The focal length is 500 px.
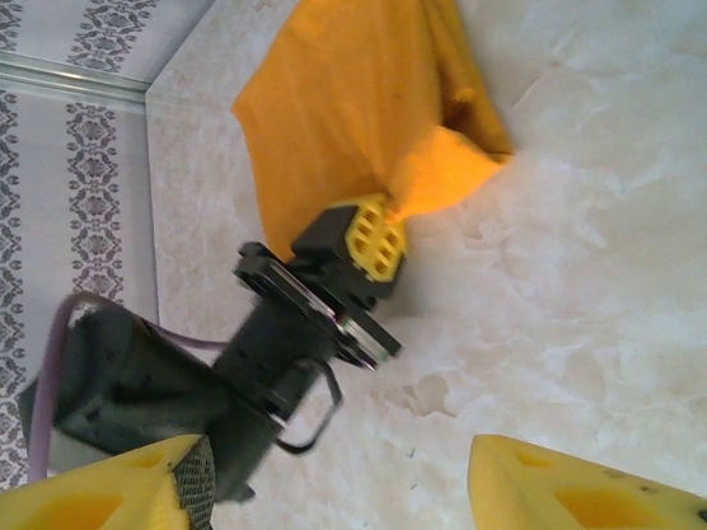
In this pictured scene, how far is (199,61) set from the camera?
1.969 ft

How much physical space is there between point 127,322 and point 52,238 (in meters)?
0.594

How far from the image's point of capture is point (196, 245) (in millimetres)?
611

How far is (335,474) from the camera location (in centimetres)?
40.1

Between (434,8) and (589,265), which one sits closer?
(589,265)

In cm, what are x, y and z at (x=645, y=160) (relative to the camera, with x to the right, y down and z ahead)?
(12.9, -4.6, 22.5)

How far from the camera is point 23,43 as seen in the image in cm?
64.8

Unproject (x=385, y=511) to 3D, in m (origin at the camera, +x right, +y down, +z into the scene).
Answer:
(0.023, 0.177, 0.355)

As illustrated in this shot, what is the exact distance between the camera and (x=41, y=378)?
0.208 metres

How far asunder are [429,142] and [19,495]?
24.1 centimetres

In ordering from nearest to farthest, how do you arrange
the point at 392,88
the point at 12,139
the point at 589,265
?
1. the point at 589,265
2. the point at 392,88
3. the point at 12,139

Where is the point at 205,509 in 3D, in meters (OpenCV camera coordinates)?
(-0.027, 0.044, 0.089)

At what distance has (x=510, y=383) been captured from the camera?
0.277 meters

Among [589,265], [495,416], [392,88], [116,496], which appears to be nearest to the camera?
[116,496]

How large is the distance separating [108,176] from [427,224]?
621mm

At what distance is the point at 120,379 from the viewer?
0.642 feet

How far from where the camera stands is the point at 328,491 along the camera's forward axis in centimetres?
40.7

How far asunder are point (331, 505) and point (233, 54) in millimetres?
455

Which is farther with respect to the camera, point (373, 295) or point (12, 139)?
point (12, 139)

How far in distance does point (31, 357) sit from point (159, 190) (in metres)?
0.289

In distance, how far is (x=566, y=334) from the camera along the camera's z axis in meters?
0.253

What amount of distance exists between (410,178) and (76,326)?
0.625ft

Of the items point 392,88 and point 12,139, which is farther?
point 12,139
